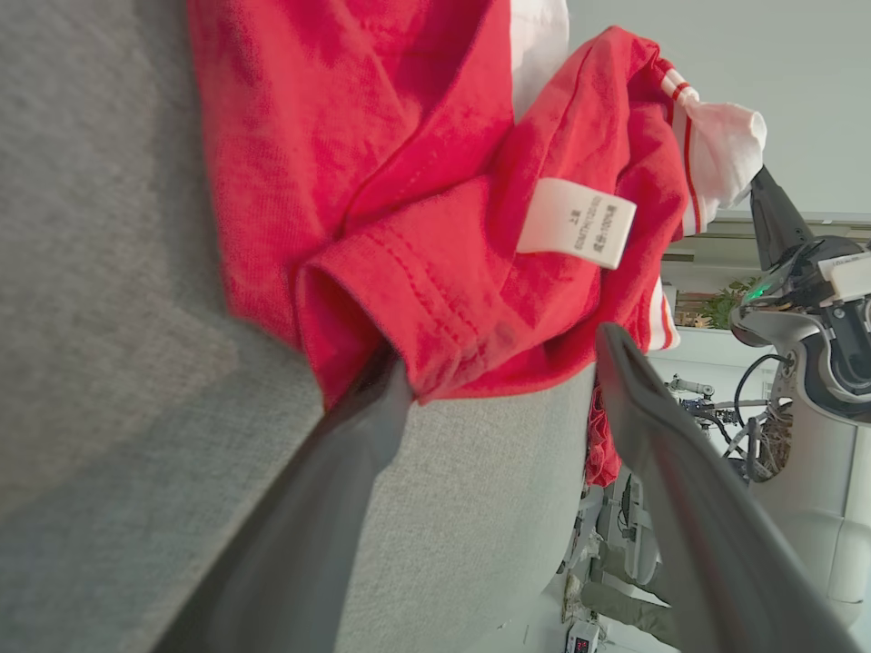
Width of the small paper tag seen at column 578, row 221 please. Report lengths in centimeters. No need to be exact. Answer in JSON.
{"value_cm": 2}

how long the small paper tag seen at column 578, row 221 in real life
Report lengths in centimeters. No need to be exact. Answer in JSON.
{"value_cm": 3}

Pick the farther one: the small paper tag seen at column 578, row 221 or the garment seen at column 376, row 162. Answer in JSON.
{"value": "small paper tag"}

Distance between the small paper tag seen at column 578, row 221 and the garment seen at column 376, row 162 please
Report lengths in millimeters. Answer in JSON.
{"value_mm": 56}

